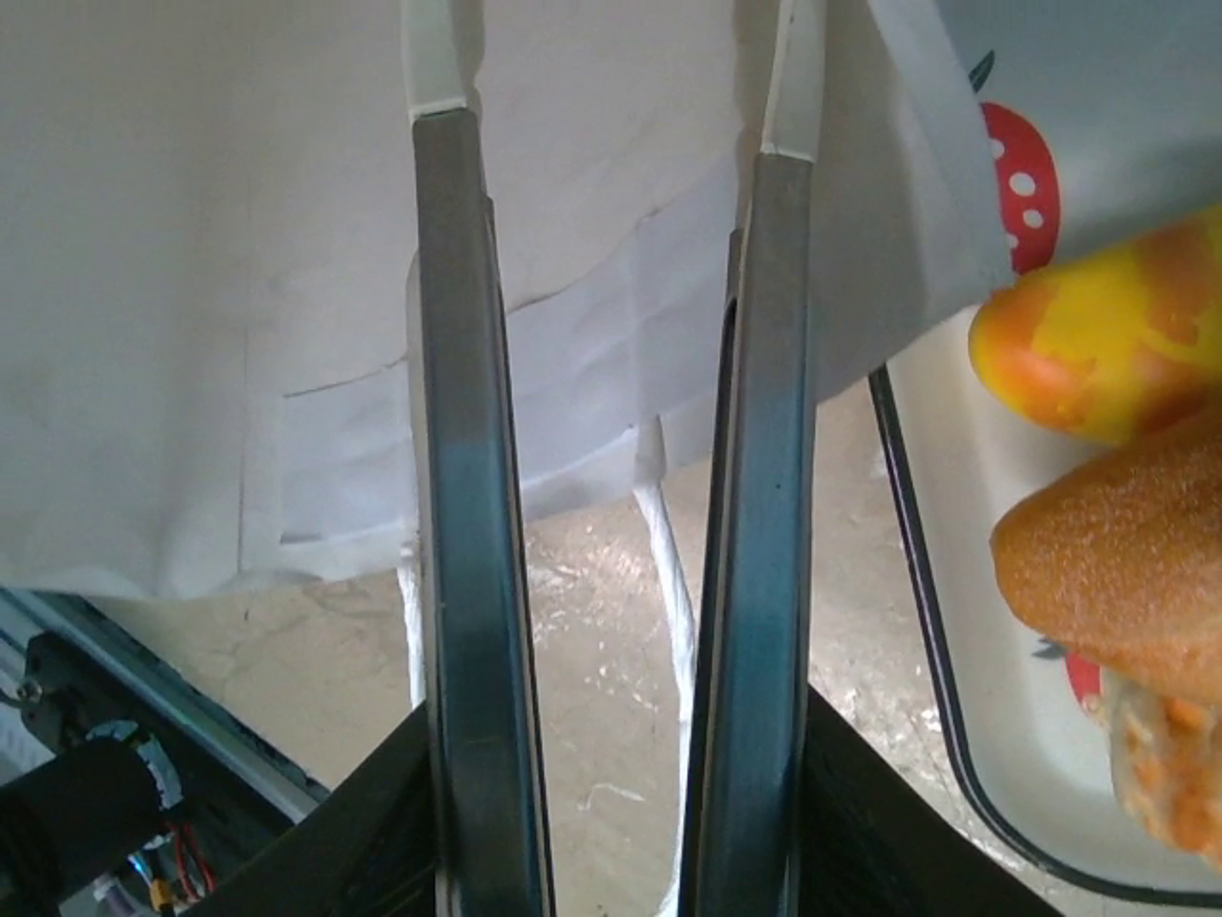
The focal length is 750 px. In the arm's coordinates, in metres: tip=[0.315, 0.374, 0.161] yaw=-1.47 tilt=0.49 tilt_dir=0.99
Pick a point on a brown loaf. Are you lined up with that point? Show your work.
Brown loaf: pixel (1127, 554)
Going straight down, the gripper lands at: (622, 709)
Error right in the image ≈ 0.069 m
Error up in the image ≈ 0.004 m
Image right, in the arm's axes = (cos(yaw), sin(yaw)) = (cos(-1.47), sin(-1.47)) = (0.101, -0.995)
Image up, in the arm's axes = (-sin(yaw), cos(yaw)) = (0.995, 0.101)
Move = error right · image right + error up · image up = 0.069 · (0.101, -0.995) + 0.004 · (0.995, 0.101) = (0.011, -0.068) m
New position = tip + move = (0.315, 0.374) + (0.011, -0.068) = (0.326, 0.306) m
Length of the move = √(0.011² + (-0.068)²) = 0.069 m
Lined up (within 0.02 m)? 0.069 ≥ 0.02, so no
